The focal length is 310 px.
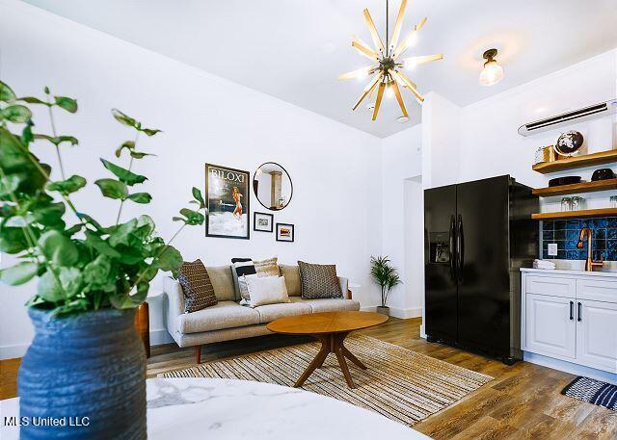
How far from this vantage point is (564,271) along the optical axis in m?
2.90

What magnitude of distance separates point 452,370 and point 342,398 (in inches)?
48.8

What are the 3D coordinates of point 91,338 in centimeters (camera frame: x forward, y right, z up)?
(45, -32, -18)

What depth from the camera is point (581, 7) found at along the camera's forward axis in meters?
2.64

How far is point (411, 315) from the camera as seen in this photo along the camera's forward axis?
5.20 metres

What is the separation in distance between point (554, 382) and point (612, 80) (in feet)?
10.1

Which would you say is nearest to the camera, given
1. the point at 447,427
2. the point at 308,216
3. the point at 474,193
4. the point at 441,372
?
the point at 447,427

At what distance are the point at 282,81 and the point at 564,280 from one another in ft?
12.5

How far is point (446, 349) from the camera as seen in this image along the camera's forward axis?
3.44m

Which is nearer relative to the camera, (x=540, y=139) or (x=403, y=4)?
(x=403, y=4)

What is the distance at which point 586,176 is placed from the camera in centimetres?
329

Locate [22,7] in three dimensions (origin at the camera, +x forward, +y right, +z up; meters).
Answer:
(2.81, -2.62, 1.95)

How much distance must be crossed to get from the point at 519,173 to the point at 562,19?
1.66m

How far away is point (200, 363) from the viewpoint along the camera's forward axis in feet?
9.47

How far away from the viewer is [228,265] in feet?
12.6

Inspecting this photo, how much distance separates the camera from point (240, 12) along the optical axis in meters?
2.83

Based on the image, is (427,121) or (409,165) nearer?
(427,121)

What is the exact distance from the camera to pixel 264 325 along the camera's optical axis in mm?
3203

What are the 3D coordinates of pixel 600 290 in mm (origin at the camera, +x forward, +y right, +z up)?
(2686, 2552, -616)

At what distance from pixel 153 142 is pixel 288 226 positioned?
6.68 feet

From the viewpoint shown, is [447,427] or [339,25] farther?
[339,25]

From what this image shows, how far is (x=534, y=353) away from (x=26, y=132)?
13.3 ft

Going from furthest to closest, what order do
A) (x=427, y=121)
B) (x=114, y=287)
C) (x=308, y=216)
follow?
(x=308, y=216)
(x=427, y=121)
(x=114, y=287)
